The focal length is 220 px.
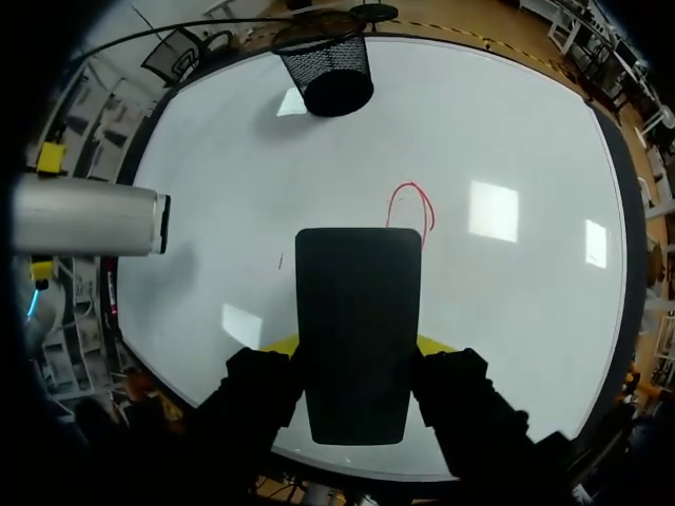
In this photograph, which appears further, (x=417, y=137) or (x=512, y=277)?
(x=417, y=137)

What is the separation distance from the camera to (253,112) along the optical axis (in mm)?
228

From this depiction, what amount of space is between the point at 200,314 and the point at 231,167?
0.587 ft

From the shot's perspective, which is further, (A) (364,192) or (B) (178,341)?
(B) (178,341)

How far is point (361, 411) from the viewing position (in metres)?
0.085

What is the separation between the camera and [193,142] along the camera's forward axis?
0.805 ft

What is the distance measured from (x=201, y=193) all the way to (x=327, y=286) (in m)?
0.247

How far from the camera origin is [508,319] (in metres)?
0.157

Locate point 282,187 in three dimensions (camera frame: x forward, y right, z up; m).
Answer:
(0.206, -0.070, 0.066)

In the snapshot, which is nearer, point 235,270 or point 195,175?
point 235,270

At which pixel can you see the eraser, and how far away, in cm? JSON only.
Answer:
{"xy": [360, 295], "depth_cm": 8.5}

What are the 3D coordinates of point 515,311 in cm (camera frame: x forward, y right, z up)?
(15.7, 14.7, -5.3)

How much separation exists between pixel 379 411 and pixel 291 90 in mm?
330

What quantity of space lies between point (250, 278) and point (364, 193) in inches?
5.37

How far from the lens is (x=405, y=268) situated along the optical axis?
85mm

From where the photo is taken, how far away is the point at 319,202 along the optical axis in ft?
0.648

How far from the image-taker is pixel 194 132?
0.817 ft

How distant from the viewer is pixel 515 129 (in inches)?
6.72
